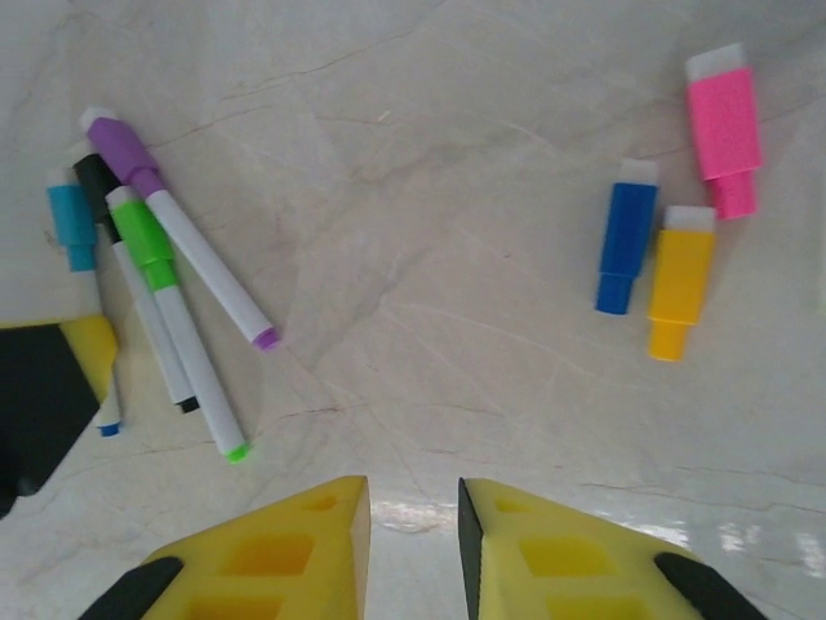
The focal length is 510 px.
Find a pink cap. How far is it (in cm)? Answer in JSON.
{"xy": [723, 123], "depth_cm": 12.3}
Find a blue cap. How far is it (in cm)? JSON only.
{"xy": [626, 246], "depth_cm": 13.3}
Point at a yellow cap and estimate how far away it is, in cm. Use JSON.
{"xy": [679, 278], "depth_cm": 13.1}
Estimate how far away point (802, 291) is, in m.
0.13
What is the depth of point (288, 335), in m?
0.19
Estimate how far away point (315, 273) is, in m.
0.18
